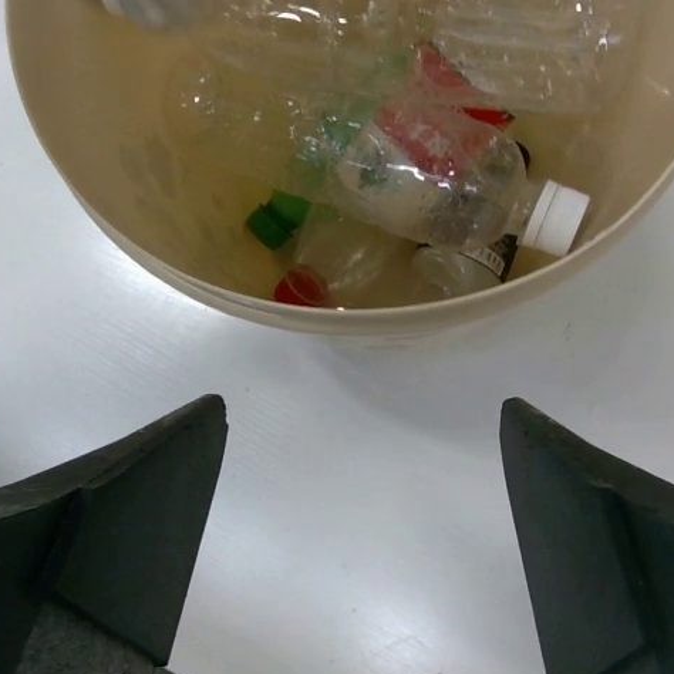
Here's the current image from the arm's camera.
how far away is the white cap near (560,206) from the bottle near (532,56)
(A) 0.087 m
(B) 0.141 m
A
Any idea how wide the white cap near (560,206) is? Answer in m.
0.021 m
